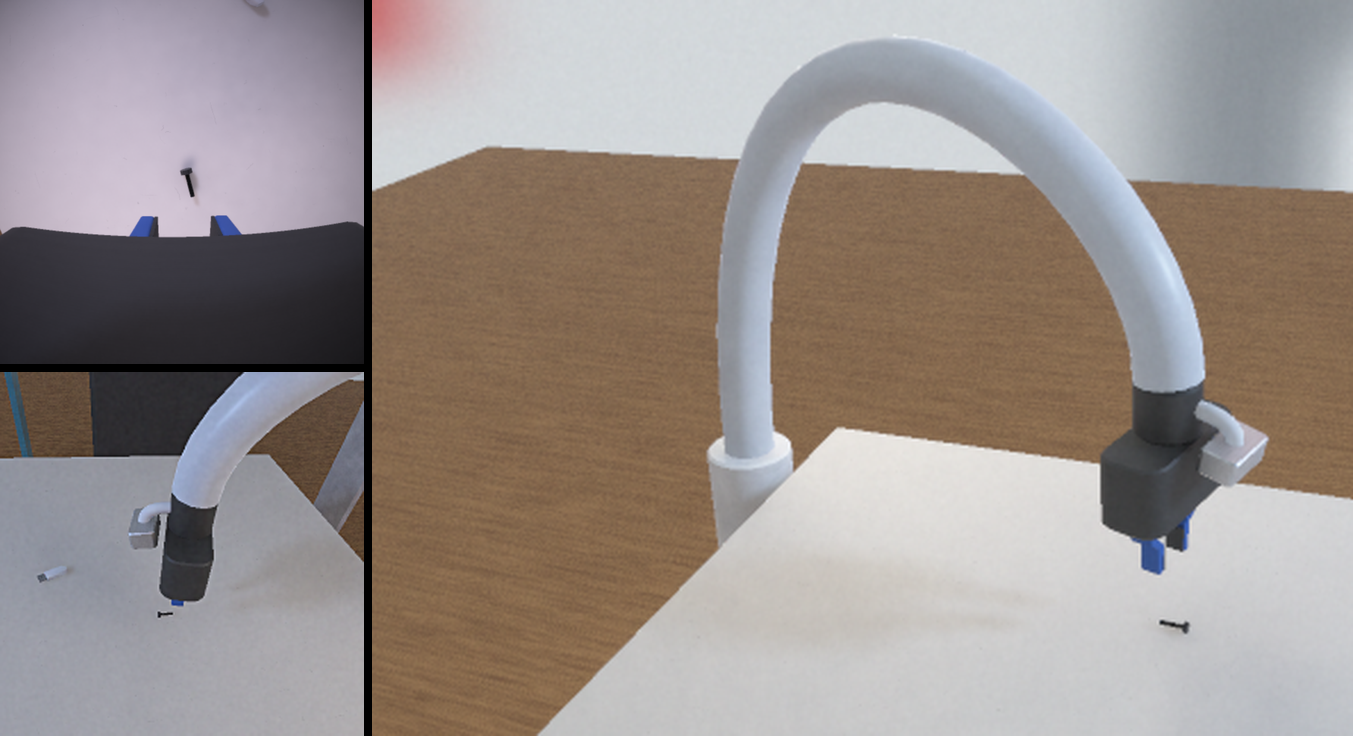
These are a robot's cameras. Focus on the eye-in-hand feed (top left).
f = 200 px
> Not the pixel distance, the real one: how far is the point at (x=239, y=90) from the point at (x=295, y=137) (cm)?
roughly 6.5 cm
> For this image, determine the depth of the point at (x=141, y=214). Answer in cm.
roughly 17.3 cm
> Work out how far the point at (x=311, y=146) is from the camera's viewpoint. Answer in cm.
roughly 15.6 cm
> Camera-to-bolt seen at (x=188, y=180) range (cm)?
roughly 15.9 cm
> how far away is the point at (x=199, y=0) from the camera in this shot
Answer in cm.
roughly 12.7 cm
> please estimate depth for the point at (x=239, y=90)
Answer in cm.
roughly 14.8 cm
> The point at (x=141, y=214) and the point at (x=252, y=20): distance (cm)?
roughly 21.0 cm
